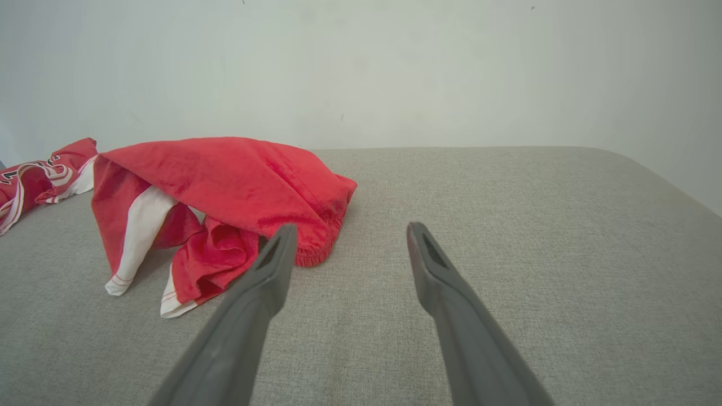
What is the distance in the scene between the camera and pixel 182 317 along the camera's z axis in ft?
0.712

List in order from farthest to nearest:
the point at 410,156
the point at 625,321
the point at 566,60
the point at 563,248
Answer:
the point at 566,60 > the point at 410,156 > the point at 563,248 > the point at 625,321

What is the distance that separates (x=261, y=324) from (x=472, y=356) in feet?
0.174

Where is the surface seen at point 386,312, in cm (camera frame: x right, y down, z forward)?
(2.0, 8.3, 20.8)

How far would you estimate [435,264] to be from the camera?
0.287 ft

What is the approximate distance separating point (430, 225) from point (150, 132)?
83.0 cm

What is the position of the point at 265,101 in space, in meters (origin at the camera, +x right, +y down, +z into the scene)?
(-0.224, -0.239, 0.662)

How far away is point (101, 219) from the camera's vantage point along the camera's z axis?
9.33 inches

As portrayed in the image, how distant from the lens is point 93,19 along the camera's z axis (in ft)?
2.002

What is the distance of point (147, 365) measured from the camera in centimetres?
19.1

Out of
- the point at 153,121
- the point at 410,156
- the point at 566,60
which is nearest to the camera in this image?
the point at 410,156

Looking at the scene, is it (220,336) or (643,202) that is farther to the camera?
(643,202)

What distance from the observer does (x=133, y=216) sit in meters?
0.231

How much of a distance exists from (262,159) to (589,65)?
0.660 m

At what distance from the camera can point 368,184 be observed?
13.67 inches

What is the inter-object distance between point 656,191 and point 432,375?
0.364m

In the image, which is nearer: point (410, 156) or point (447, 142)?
point (410, 156)

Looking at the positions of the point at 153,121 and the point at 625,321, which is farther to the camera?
the point at 153,121

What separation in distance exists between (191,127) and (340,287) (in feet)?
2.326

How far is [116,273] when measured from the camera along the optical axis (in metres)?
0.238

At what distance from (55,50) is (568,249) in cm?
113.8

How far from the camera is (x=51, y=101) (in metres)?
0.741

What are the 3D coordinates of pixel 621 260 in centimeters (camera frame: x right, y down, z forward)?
(22.5, 5.1, 23.0)
